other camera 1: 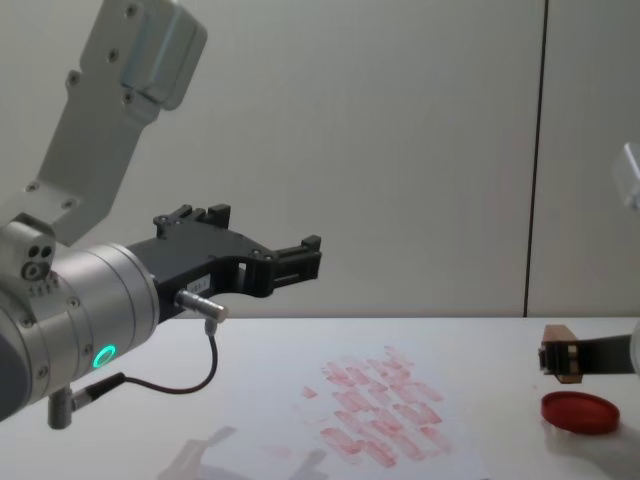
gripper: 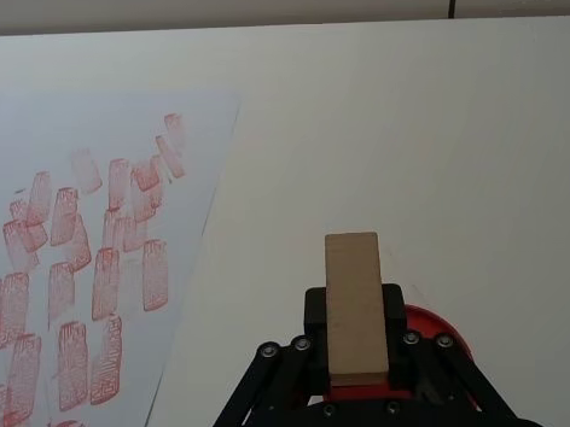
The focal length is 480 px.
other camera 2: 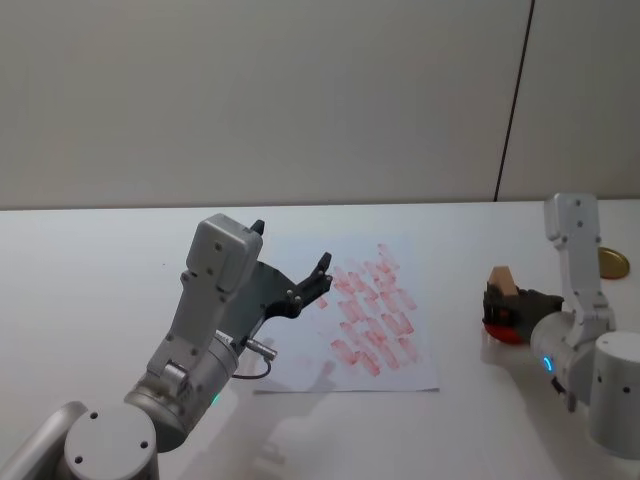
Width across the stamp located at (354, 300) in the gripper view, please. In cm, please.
1.8
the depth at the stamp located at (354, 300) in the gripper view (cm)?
15.2
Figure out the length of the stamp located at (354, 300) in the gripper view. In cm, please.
4.8
